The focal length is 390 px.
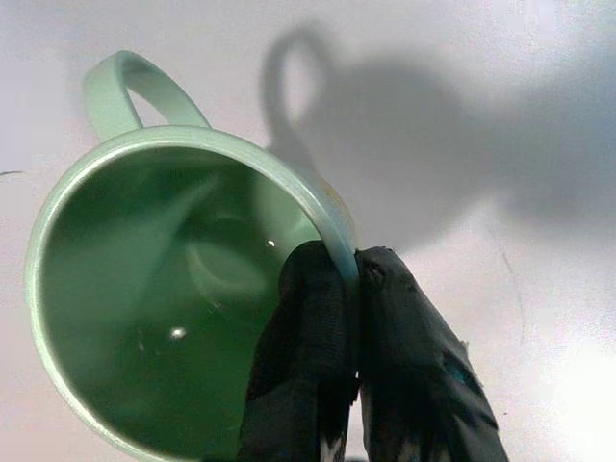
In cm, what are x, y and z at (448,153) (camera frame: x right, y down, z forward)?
(6.3, -3.5, 18.1)

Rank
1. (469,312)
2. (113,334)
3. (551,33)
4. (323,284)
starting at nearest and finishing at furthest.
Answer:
(323,284)
(113,334)
(551,33)
(469,312)

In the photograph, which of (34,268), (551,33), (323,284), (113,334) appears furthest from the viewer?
(551,33)

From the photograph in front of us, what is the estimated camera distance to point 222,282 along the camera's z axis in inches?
6.04

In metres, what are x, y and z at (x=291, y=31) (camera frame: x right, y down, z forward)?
(-0.010, -0.095, 0.186)

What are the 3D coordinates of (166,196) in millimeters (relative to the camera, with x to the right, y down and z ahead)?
(-48, -11, 131)

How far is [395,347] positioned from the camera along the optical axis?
63 mm

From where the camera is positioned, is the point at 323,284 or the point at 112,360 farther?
the point at 112,360

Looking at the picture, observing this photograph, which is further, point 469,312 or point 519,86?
point 469,312

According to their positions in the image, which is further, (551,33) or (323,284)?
(551,33)

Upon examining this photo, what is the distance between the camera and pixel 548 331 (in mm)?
188

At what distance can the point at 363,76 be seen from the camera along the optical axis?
0.599 ft

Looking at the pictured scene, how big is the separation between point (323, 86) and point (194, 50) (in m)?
0.070

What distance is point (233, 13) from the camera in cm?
19.1

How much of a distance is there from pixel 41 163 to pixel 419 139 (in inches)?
8.83

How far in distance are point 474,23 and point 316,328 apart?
16.0 centimetres

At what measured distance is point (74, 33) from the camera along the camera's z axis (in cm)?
21.4

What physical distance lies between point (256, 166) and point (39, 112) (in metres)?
0.222

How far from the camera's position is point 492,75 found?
0.169 metres

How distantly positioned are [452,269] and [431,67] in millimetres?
95

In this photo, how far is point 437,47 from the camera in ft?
0.563

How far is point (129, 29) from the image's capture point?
0.674ft

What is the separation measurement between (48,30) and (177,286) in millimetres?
179
